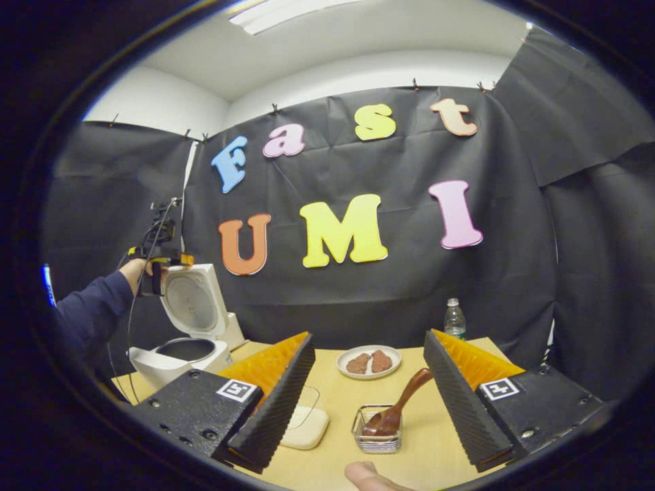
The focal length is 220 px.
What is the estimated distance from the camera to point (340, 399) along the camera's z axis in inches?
16.15

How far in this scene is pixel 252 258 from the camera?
3.303 feet

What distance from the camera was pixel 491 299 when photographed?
651 mm

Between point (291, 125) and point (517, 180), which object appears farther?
point (291, 125)

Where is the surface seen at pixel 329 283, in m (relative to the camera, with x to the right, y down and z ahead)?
(0.005, 0.176, 0.889)

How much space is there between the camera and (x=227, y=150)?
1.137m

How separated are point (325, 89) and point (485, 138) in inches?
41.67

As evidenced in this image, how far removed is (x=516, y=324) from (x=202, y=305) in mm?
1175

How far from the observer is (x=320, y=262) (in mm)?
912

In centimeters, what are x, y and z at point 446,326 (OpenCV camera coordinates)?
(31.6, 25.3, 49.5)

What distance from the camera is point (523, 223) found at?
23.66 inches

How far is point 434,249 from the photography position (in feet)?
2.473

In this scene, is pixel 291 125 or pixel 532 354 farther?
pixel 291 125

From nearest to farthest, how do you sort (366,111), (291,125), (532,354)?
(532,354) < (366,111) < (291,125)

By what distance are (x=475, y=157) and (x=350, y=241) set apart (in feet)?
2.231

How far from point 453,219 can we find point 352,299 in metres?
0.538

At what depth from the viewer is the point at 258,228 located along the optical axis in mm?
1017

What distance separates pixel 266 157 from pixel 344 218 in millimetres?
597

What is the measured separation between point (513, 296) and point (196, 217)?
1654 millimetres

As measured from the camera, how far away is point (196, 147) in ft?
3.925

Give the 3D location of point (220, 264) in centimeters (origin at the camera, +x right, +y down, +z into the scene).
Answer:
(-57.4, 10.6, 105.8)

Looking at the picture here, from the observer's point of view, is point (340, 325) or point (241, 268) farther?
point (241, 268)

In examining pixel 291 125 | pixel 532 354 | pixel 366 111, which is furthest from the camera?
pixel 291 125
